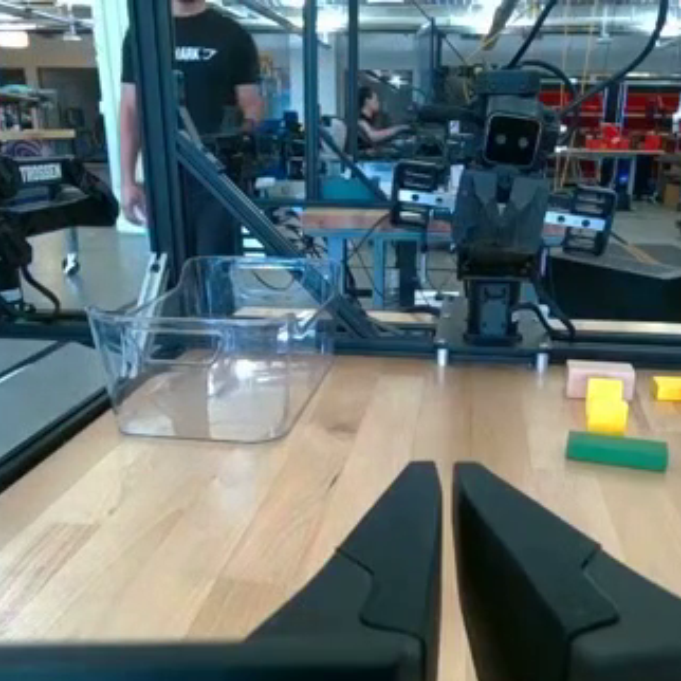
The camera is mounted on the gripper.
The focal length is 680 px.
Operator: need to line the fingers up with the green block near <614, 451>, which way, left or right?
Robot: Right!
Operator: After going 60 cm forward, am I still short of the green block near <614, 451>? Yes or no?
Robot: No
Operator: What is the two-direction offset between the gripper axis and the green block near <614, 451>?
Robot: 16.1 cm to the right, 18.2 cm down
